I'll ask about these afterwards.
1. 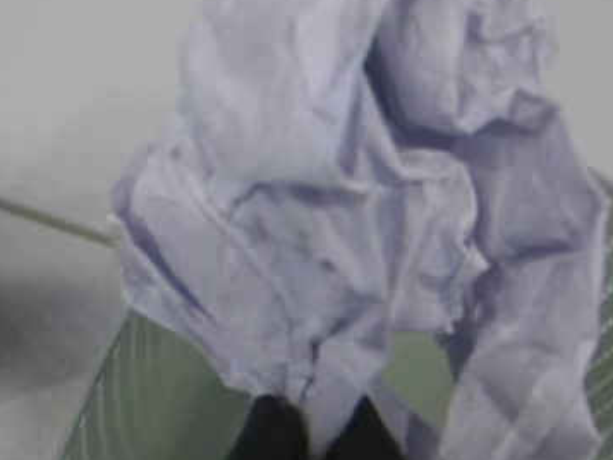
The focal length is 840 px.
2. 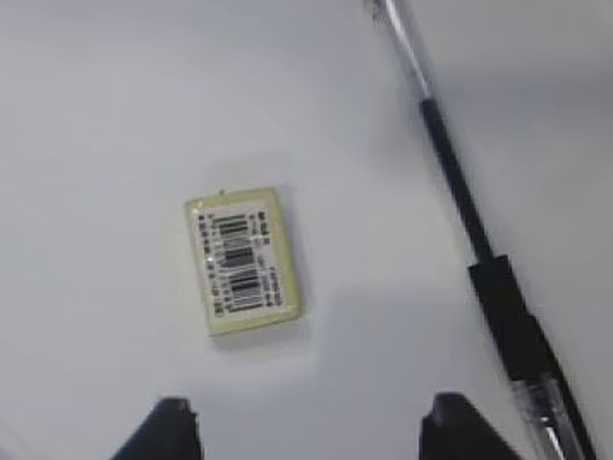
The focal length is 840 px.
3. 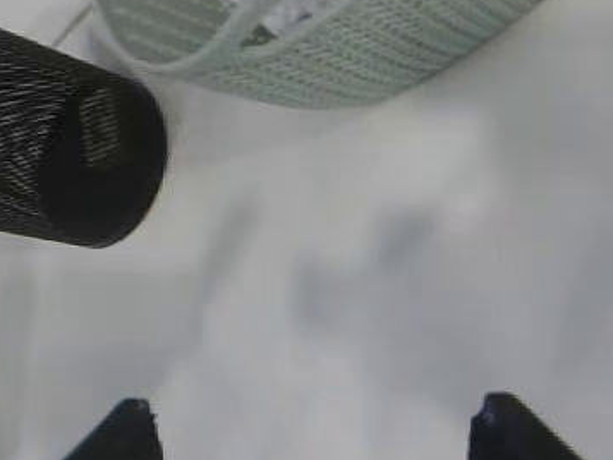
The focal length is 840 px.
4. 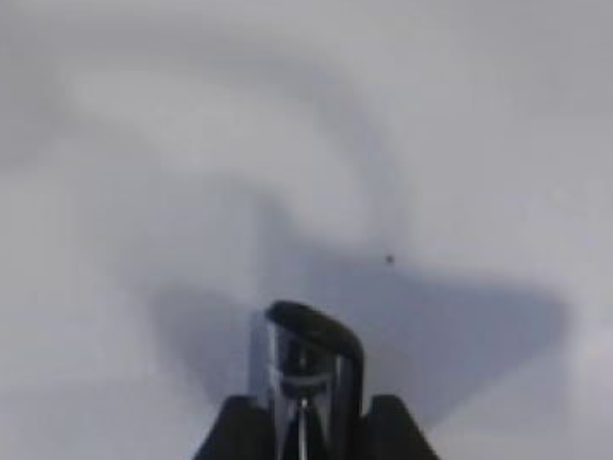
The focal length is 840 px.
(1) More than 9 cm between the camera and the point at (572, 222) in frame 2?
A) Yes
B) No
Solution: A) Yes
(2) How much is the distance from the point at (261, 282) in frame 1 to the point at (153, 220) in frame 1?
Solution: 1.6 cm
